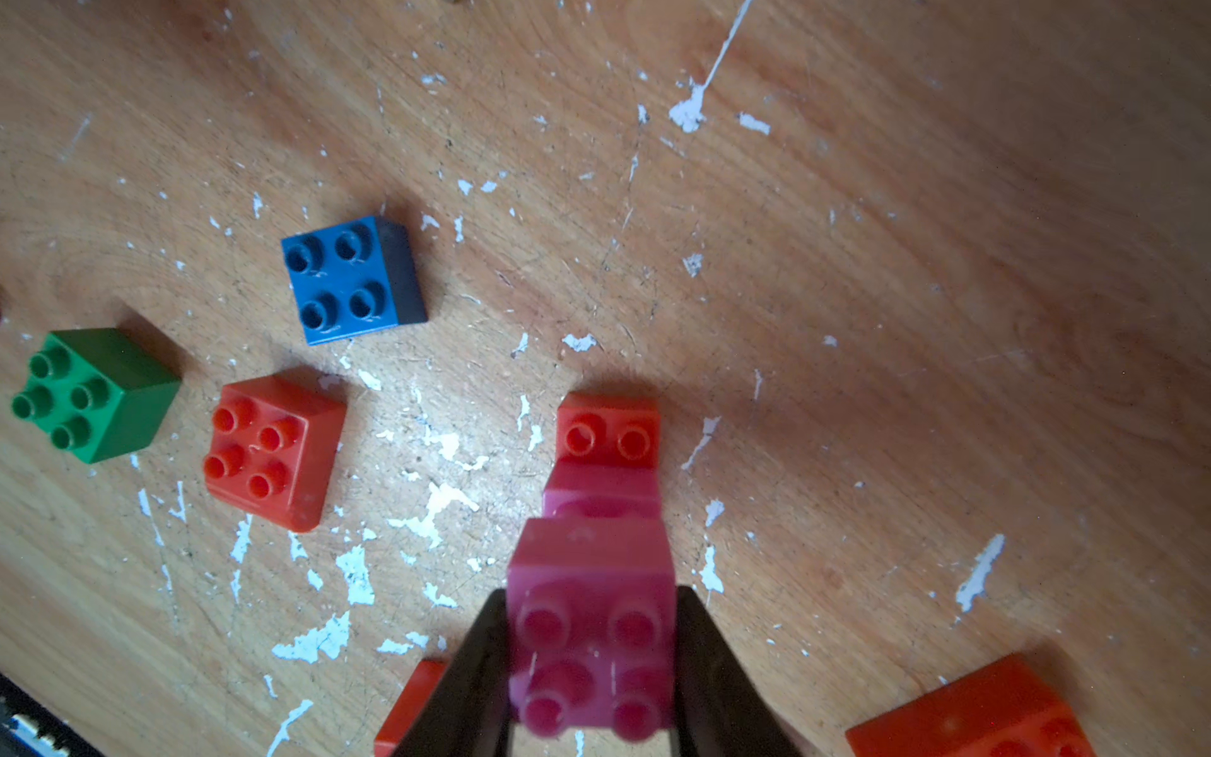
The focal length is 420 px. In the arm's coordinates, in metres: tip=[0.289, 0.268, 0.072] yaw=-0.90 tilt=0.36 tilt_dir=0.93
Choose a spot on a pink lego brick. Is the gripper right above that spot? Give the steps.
Pink lego brick: at (590, 569)
Spot straight below the gripper: (595, 611)
Gap right in the image ≈ 0.002 m
Gap up in the image ≈ 0.022 m
Image right, in the arm's axes = (cos(yaw), sin(yaw)) = (cos(-0.90), sin(-0.90)) = (0.622, -0.783)
Image up, in the arm's axes = (-sin(yaw), cos(yaw)) = (0.783, 0.622)
Move = gap right * image right + gap up * image up = 0.002 * (0.622, -0.783) + 0.022 * (0.783, 0.622) = (0.018, 0.012) m
New position = tip + move = (0.289, 0.268) + (0.018, 0.012) = (0.307, 0.280) m
Distance to move = sqrt(0.018^2 + 0.012^2) = 0.022 m
Lined up (within 0.02 m)? 0.022 >= 0.02, so no
